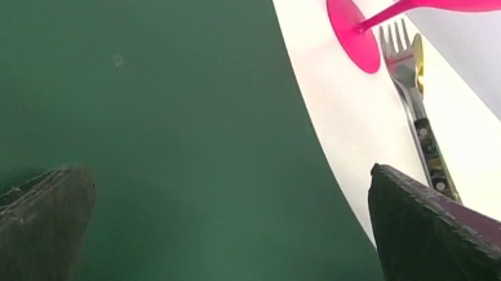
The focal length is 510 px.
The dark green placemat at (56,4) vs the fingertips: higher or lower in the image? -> higher
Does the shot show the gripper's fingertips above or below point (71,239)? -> above
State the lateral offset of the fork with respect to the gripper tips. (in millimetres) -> 149 mm right
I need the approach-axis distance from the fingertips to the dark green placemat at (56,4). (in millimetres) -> 67 mm
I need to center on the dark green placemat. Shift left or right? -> left
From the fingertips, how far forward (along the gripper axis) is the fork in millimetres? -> 239 mm
